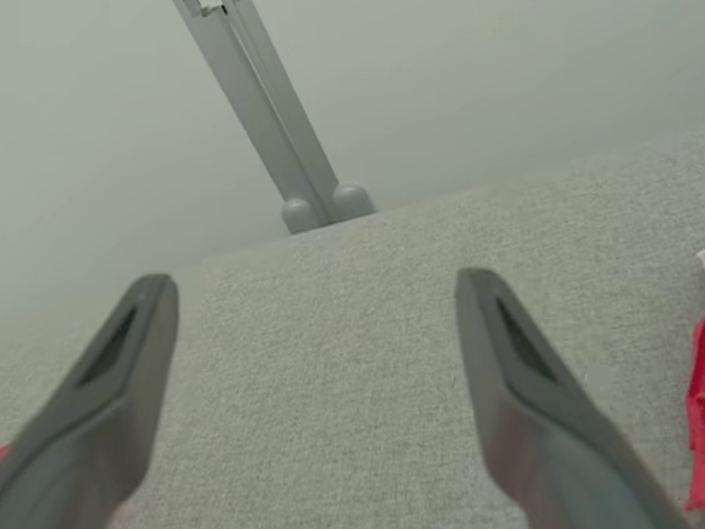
Q: Estimate how far the spot at (345, 322) lies from the spot at (284, 446) in the physical scene. Give it in inches.
A: 3.1 inches.
Q: Which of the spot at (108, 376) and the spot at (375, 81) is at the greater distance from the camera?
A: The spot at (375, 81).
Q: Need to know if the spot at (478, 124) is further from the camera than the spot at (345, 322).
A: Yep.
Q: The spot at (508, 57) closer than 60 inches to the lens?
A: Yep.
Q: Estimate depth: the spot at (284, 446). Give it in inches.
A: 12.4 inches.
Q: Find the depth of the spot at (192, 202). Give it in inches.
A: 32.7 inches.
Q: Any idea how far the spot at (478, 124) is from the spot at (508, 57) (inches)?
A: 2.9 inches.
